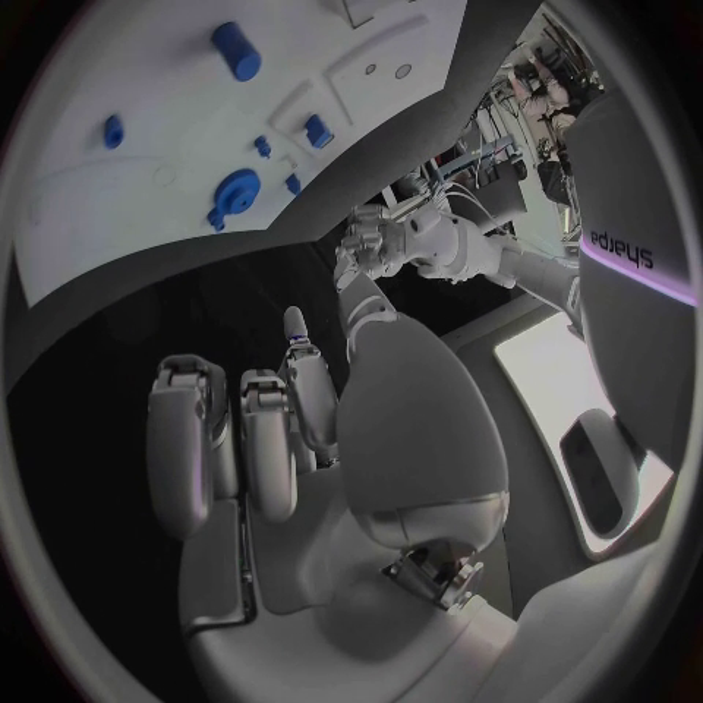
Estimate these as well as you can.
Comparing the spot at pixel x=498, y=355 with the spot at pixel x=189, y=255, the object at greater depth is the spot at pixel x=498, y=355.
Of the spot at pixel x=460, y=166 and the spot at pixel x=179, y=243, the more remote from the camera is the spot at pixel x=460, y=166.
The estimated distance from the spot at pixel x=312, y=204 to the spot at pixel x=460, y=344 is 2.945 m.
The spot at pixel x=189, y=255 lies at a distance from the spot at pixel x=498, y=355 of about 2.772 m.
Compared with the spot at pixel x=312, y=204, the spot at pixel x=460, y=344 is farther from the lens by 2.303 m.
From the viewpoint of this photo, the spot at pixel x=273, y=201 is 0.285 m away.
